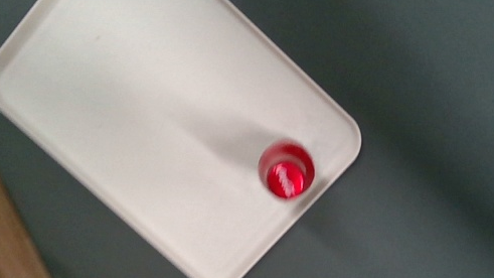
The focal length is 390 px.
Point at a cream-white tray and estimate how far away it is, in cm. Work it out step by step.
Location: (133, 73)
Edge pixels: (93, 193), (246, 19)
Size in pixels = √((246 − 93)² + (193 − 19)²) = 232 px
True size ≈ 27.1 cm
Depth = focal length × true size / size in pixels = 390 × 27.1 / 232 = 45.6 cm
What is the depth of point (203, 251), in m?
0.474
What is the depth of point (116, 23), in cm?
43.4
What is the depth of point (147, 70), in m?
0.442
